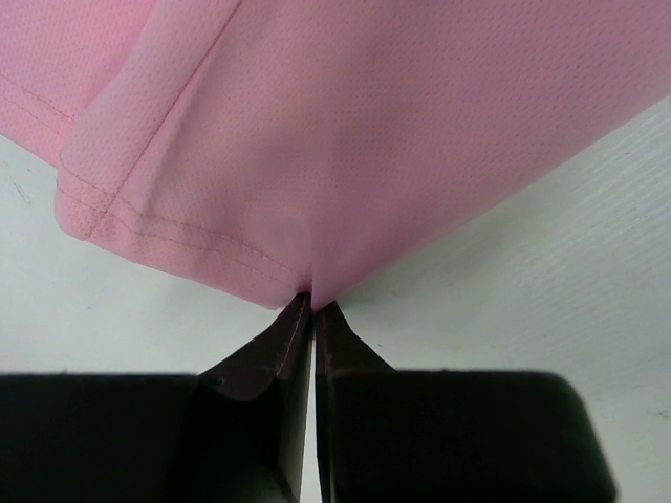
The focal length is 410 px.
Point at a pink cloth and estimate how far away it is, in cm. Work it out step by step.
Position in the image: (262, 151)
Edges: (37, 153), (574, 153)
Size in pixels = 574 - 37 = 537 px
Real size ≈ 15.1 cm
Distance from the camera = focal length × real size / size in pixels = 410 × 15.1 / 537 = 11.5 cm
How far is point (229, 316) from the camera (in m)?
0.167
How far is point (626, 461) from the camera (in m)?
0.177
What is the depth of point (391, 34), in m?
0.096
